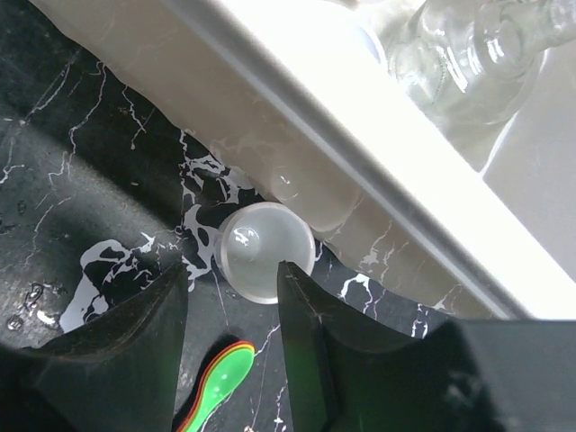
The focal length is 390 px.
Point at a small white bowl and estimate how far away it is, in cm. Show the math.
Pixel: (265, 250)
Edges: (227, 280), (300, 219)
Apparent span = √((300 - 227)² + (280 - 219)²) = 95 px
True span ≈ 4.4 cm
Depth = focal length · true span / apparent span = 390 · 4.4 / 95 = 18.1 cm
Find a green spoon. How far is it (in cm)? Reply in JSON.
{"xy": [220, 382], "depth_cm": 19.7}
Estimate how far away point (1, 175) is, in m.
0.167
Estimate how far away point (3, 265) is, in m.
0.169
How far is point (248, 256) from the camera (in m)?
0.185
